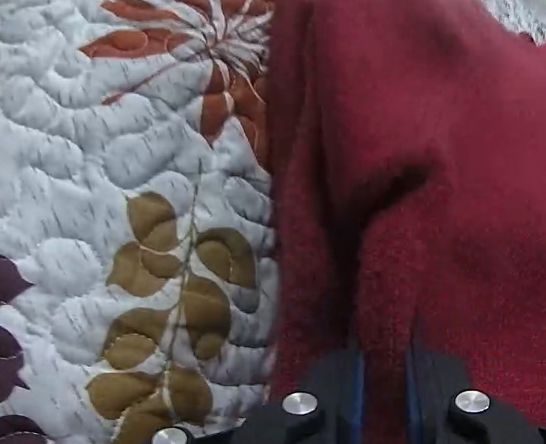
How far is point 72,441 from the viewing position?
10.3 centimetres

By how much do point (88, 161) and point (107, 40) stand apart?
0.061 m

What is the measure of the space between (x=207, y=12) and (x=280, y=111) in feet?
0.228

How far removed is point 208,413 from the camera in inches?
5.19

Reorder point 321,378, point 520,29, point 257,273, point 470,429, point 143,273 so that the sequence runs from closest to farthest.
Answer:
point 470,429, point 321,378, point 143,273, point 257,273, point 520,29

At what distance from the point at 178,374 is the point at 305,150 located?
0.316 feet

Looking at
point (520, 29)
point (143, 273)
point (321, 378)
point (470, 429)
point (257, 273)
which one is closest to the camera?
point (470, 429)

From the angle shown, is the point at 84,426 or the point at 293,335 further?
the point at 293,335

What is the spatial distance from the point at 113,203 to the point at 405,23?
145mm

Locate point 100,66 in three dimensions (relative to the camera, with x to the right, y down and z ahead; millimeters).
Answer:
(-76, -63, 161)

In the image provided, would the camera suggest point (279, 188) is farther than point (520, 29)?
No

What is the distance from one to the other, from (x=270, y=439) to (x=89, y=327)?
77 mm

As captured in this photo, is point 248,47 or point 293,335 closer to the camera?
point 293,335

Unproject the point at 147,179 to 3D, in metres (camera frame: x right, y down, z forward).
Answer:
(-0.048, -0.015, 0.154)

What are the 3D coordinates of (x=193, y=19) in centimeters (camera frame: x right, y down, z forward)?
(-4.4, -9.7, 19.1)

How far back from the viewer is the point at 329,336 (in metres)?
0.142

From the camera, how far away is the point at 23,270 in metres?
0.119

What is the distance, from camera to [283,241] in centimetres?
15.9

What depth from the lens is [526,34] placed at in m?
0.327

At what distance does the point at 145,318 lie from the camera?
0.432ft

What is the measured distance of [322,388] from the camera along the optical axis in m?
0.087

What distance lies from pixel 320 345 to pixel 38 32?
6.76 inches

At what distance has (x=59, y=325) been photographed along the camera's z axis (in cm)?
11.8
